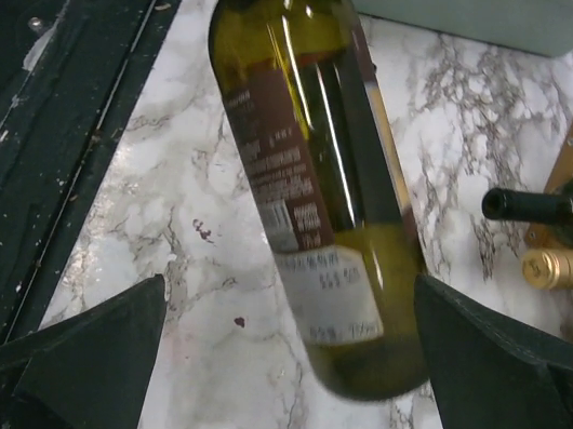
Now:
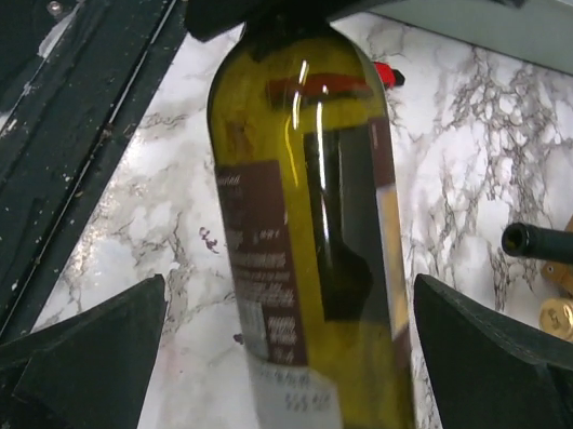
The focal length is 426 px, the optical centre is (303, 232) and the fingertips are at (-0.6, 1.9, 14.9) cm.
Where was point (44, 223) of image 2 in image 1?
[42, 226]
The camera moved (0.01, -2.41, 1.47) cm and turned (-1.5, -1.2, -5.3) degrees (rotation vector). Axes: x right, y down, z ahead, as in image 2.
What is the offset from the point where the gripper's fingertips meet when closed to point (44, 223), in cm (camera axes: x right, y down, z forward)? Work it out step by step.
Same point in image 1: (42, 226)
Lens distortion: small
Corrected for the turn = (42, 226) rotated by (1.5, 1.2, 5.3) degrees = (56, 192)
Parallax in y = 192 - 223 = -31 px
Pixels from centre = 192 - 232 = -40 px
Depth = (focal length * move down - pixels from centre * move ahead) / parallax = (426 * (-2.41) - (-40) * 1.47) / (-31) = (-1026.66 - (-58.8)) / (-31) = -967.86 / (-31) = 31.2 cm
Right of the camera ≈ -19.2 cm
Down from the camera ≈ -0.7 cm
Offset = (right, down, depth) - fingertips = (-19.2, -0.7, 31.2) - (-0.6, 1.9, 14.9) = (-18.6, -2.6, 16.3) cm
Would the fingertips close on that exact spot? no
